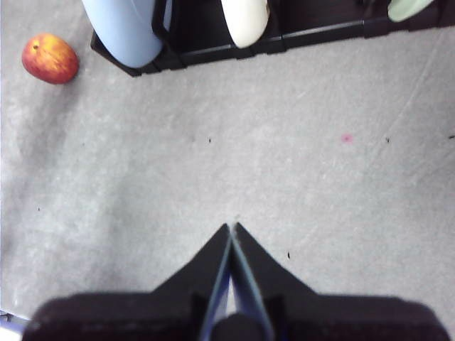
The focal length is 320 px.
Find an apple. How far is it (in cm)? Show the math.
Pixel: (50, 59)
Edge pixels: (41, 79), (61, 38)
Apparent span = √((61 - 41)² + (79 - 38)²) = 46 px
Actual span ≈ 7.1 cm
Distance = focal length · actual span / apparent span = 320 · 7.1 / 46 = 49.4 cm
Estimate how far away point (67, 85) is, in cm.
53.5
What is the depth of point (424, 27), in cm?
32.4
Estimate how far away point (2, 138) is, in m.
0.57
